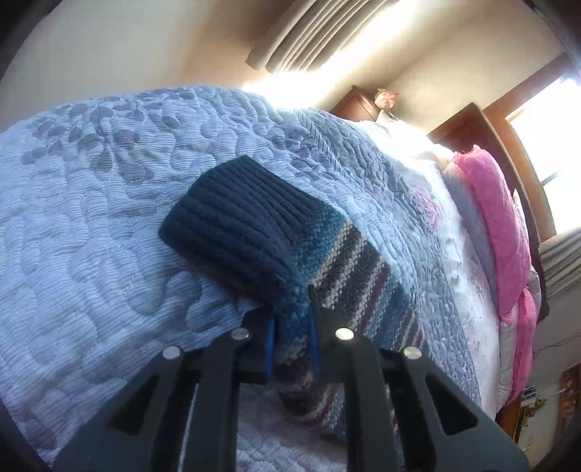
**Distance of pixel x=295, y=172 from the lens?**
approx. 21.2 cm

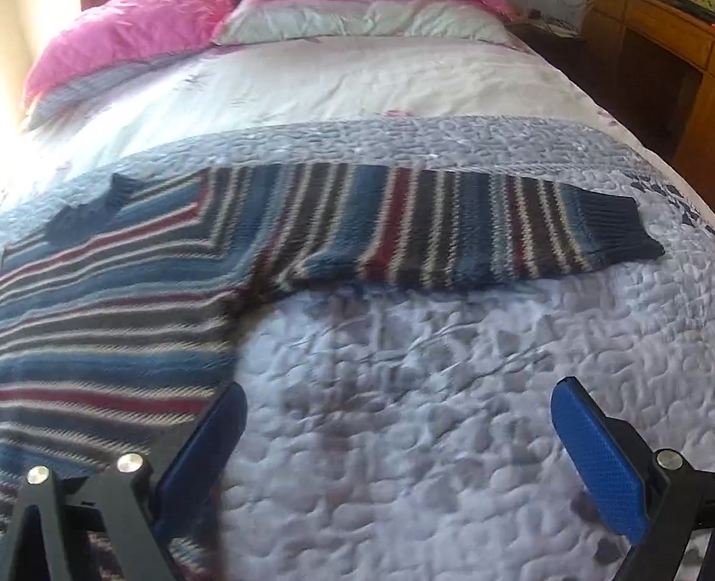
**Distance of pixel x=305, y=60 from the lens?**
approx. 65.5 cm

